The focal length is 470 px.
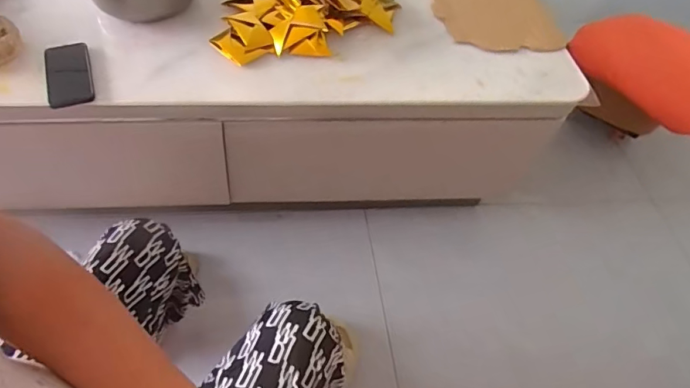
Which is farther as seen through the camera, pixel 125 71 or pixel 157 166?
pixel 157 166

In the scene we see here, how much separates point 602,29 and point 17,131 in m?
1.459

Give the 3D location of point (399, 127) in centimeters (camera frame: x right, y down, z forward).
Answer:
(10.1, -13.0, 91.9)

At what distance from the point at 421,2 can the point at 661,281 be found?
3.700ft

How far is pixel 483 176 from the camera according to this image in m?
1.073

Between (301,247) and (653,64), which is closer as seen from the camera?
(301,247)

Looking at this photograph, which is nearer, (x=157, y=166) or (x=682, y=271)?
(x=157, y=166)

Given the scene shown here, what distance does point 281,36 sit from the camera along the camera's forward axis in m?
0.905

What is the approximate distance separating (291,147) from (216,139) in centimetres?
14.9

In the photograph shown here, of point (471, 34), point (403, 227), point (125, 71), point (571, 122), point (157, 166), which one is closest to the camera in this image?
point (125, 71)

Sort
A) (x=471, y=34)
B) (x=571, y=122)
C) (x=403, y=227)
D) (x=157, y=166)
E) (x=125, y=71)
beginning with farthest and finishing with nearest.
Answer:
(x=571, y=122)
(x=403, y=227)
(x=471, y=34)
(x=157, y=166)
(x=125, y=71)

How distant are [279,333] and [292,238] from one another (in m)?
0.670

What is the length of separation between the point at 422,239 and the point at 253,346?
793 millimetres

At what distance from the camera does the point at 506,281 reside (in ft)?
4.007

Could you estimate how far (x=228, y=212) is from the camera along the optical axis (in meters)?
1.171

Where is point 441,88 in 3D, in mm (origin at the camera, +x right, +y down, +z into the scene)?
(174, -196, 880)

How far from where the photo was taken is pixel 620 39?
134.5cm

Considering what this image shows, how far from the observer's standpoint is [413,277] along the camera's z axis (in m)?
1.209

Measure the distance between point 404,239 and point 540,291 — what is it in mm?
335

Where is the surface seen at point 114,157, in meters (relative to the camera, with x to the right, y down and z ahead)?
(-0.472, -0.074, 0.905)

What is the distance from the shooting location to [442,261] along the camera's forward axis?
1245 mm

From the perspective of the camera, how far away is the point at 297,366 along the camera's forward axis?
503mm

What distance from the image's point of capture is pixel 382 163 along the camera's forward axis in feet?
3.275
